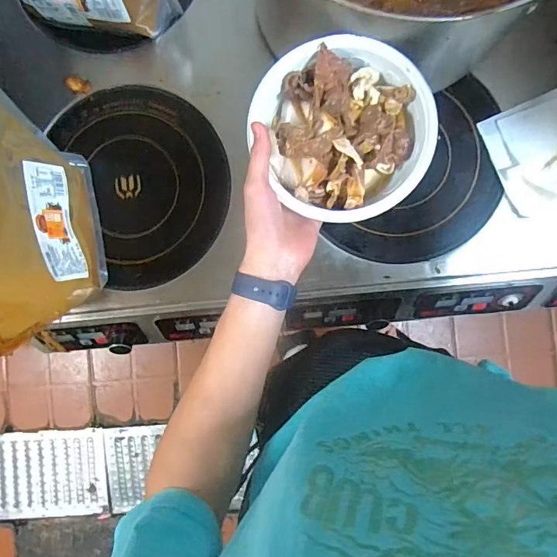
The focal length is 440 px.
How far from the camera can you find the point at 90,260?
569 mm

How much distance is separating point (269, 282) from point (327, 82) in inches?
7.73

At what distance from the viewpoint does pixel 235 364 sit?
0.396 m

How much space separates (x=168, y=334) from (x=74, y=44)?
504 mm

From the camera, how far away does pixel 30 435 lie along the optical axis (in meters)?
1.450

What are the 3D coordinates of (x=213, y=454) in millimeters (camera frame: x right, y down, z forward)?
(-59, 151, 383)

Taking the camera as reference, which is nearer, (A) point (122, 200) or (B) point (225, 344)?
(B) point (225, 344)

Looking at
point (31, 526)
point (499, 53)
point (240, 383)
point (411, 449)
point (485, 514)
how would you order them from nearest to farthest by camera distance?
point (485, 514)
point (411, 449)
point (240, 383)
point (499, 53)
point (31, 526)

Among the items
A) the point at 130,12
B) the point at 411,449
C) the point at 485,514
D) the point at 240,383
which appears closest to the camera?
the point at 485,514

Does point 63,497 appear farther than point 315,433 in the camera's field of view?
Yes

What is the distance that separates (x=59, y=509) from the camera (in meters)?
1.461

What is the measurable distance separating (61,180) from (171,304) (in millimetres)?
213

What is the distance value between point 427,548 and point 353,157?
31.2 centimetres

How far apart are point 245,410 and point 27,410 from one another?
1369mm

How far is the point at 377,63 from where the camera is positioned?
0.435 meters

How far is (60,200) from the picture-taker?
536 millimetres

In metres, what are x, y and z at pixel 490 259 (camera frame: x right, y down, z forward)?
(0.270, -0.025, 0.596)

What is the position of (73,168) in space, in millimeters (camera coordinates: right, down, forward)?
(-277, -147, 567)

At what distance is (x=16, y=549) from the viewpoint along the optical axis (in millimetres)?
1440

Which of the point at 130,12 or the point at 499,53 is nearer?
the point at 130,12

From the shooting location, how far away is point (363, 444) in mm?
340

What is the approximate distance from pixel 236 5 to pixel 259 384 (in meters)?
0.546

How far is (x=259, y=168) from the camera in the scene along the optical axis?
0.399 meters
